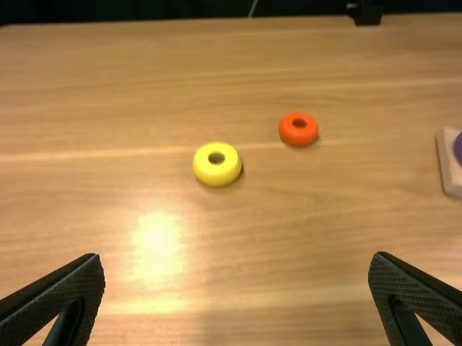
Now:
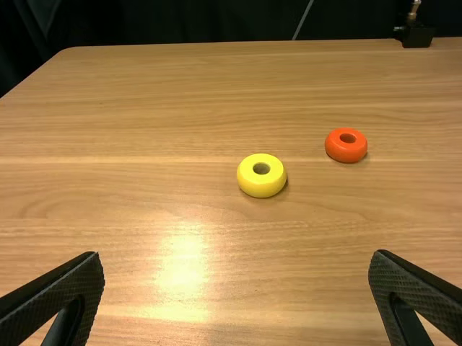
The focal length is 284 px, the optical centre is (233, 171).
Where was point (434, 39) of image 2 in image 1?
[383, 16]
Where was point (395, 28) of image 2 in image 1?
[348, 5]
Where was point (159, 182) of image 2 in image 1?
[115, 176]
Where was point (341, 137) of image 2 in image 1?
[294, 122]
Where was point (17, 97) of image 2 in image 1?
out of view
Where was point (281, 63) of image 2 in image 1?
[236, 43]
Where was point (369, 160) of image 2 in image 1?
[319, 143]
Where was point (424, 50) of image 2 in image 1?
[374, 28]
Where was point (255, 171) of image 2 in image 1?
[210, 160]
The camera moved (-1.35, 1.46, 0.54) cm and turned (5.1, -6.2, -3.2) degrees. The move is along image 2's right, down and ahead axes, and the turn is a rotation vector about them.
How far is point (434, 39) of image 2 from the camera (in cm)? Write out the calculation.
Match in image 1: (383, 16)
Lens distortion: small
Without the rotation = (383, 16) rotated by (-5.1, 6.2, 3.2) degrees = (425, 48)
Parallax in x = 425 - 434 = -9 px, too small to triangulate
Estimated depth ≈ 53.4 cm
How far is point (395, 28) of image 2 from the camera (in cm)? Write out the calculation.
Match in image 1: (348, 5)
Lens distortion: small
Without the rotation = (348, 5) rotated by (-5.1, 6.2, 3.2) degrees = (388, 37)
Parallax in y = 37 - 28 = 9 px, too small to triangulate
Estimated depth ≈ 52.5 cm
